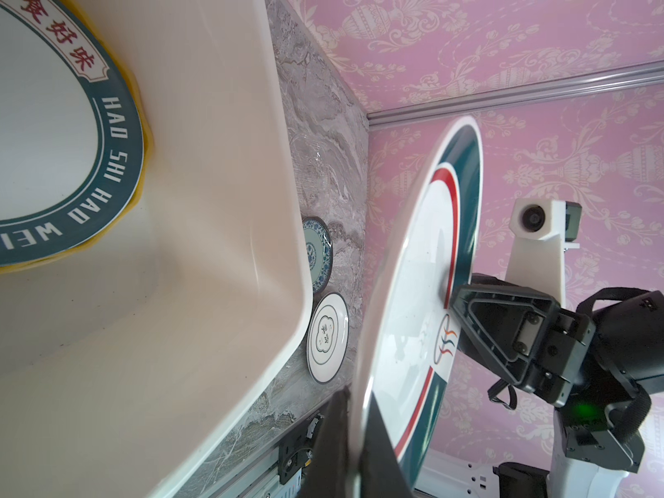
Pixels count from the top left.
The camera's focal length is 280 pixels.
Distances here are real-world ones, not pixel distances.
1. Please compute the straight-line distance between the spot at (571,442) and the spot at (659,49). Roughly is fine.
about 799 millimetres
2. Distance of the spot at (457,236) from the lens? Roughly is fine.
about 186 millimetres
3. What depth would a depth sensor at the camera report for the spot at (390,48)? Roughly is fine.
about 622 millimetres
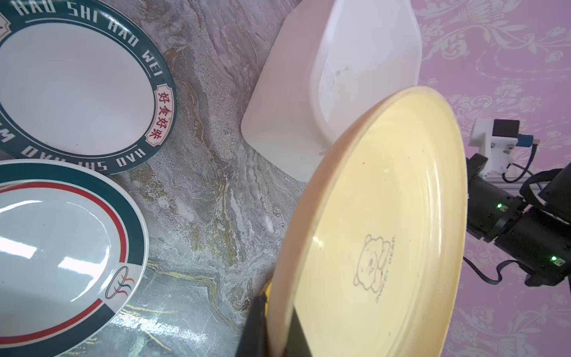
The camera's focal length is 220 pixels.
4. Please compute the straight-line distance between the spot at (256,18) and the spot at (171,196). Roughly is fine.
about 328 millimetres
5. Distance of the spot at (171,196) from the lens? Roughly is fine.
about 295 millimetres
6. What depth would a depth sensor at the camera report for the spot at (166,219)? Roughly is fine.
about 290 millimetres
